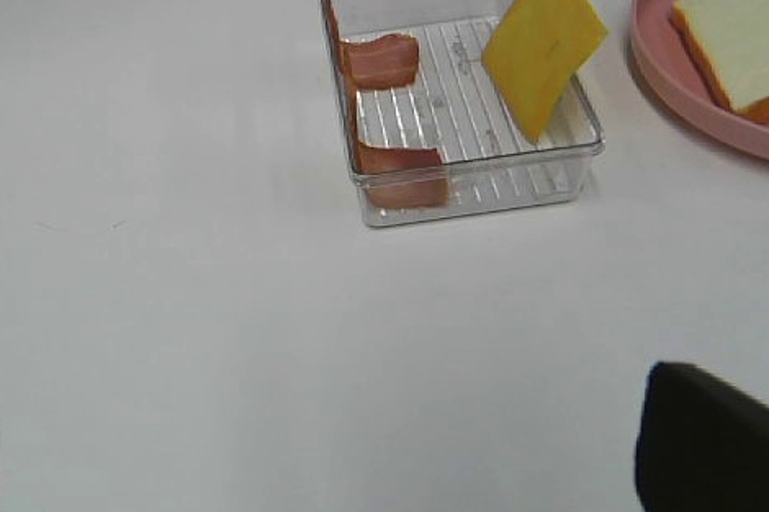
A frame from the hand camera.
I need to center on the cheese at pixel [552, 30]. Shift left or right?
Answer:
Right.
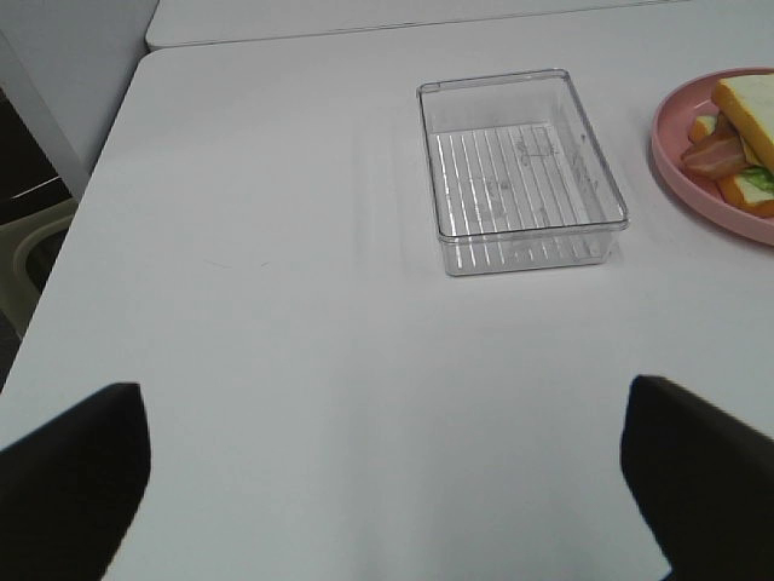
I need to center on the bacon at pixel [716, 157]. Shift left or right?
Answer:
Right.
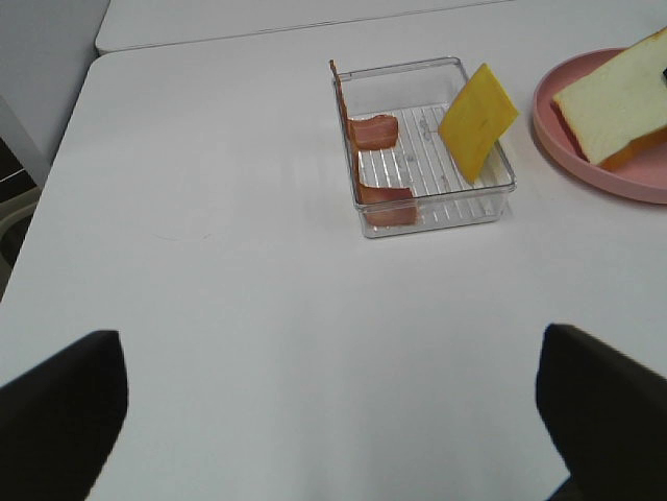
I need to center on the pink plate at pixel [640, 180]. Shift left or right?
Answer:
Right.
